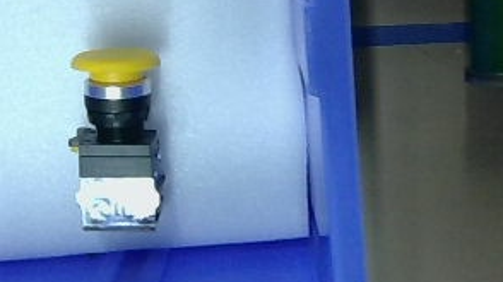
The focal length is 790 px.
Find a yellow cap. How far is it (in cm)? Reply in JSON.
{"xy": [115, 67], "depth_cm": 33.6}
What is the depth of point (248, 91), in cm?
36.4
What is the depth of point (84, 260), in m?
0.377
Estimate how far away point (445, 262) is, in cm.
41.4
